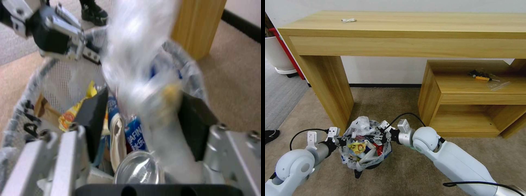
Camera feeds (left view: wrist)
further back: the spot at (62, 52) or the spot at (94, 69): The spot at (94, 69).
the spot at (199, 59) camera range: 72.6 centimeters.
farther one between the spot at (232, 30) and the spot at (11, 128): The spot at (232, 30).
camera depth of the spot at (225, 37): 77.7 centimeters.
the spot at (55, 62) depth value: 20.2 centimeters.
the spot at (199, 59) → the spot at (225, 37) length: 21.4 centimeters.
